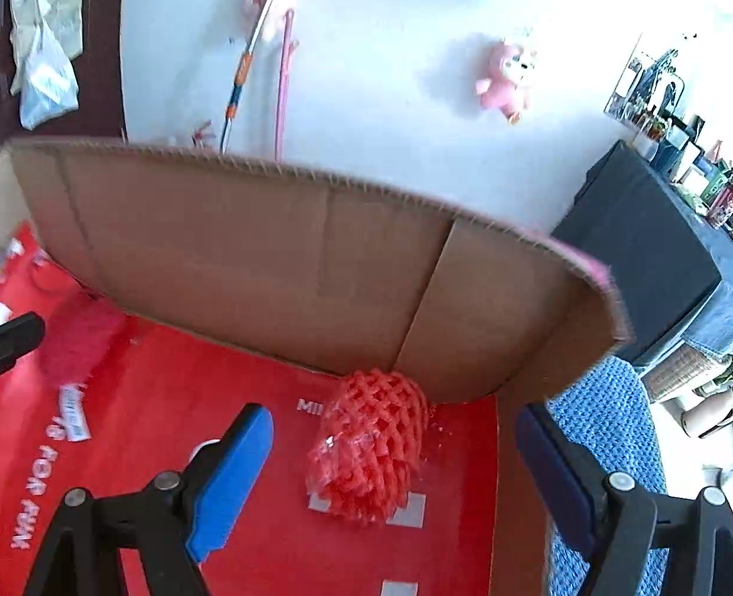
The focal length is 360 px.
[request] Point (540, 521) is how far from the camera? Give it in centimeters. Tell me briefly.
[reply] The estimated depth of point (540, 521) from the camera is 11.9 cm.
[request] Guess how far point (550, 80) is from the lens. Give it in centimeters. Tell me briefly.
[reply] Point (550, 80) has a depth from the camera of 84.0 cm.
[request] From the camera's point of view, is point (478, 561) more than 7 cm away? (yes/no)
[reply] yes
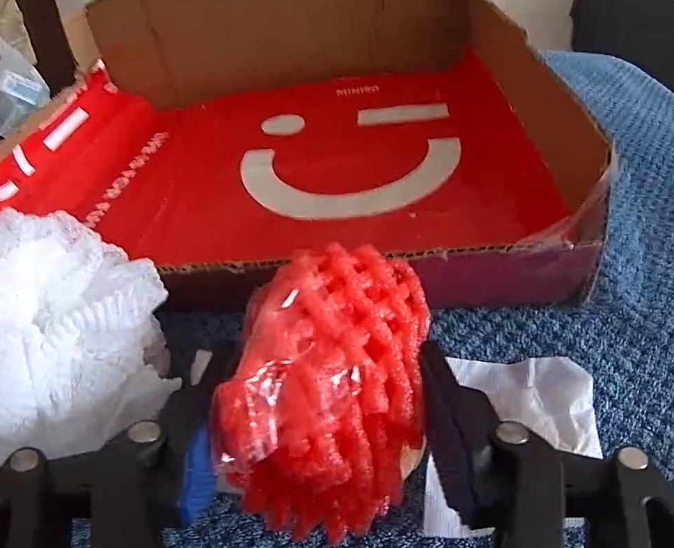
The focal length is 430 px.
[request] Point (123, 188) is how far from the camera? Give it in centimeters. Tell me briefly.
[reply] The estimated depth of point (123, 188) from the camera is 27.6 cm.
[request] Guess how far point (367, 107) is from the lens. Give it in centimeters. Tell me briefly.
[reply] Point (367, 107) has a depth from the camera of 29.9 cm.
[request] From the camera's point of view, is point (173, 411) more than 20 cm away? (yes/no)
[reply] no
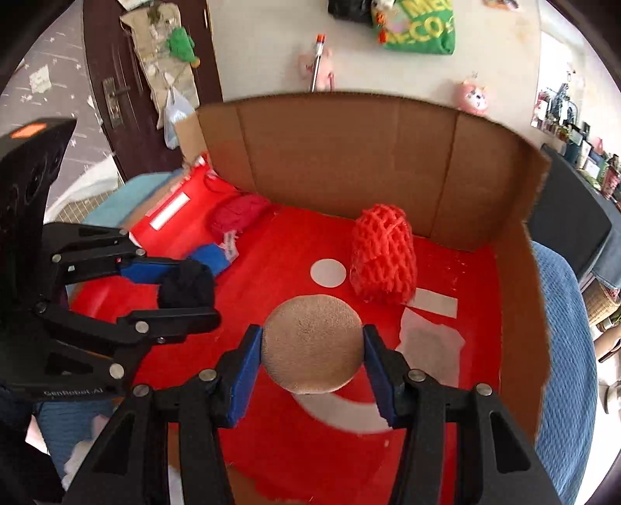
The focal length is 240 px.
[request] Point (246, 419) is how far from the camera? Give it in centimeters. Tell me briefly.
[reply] The estimated depth of point (246, 419) from the camera is 13.5 cm.
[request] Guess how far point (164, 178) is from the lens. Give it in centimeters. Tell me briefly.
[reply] Point (164, 178) has a depth from the camera of 43.0 cm.
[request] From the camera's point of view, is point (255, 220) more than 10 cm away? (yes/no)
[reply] yes
